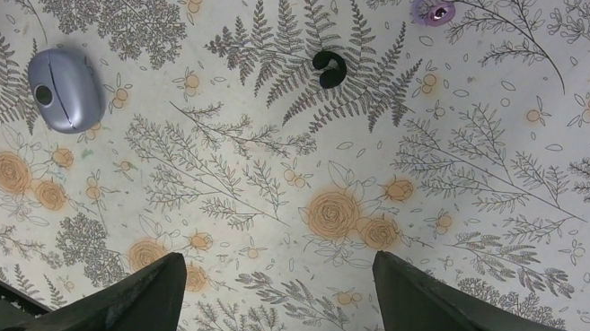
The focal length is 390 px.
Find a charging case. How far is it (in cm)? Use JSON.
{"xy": [66, 90], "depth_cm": 28.9}
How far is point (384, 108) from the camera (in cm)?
28.9
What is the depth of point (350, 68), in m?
0.28
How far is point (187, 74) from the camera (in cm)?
30.0
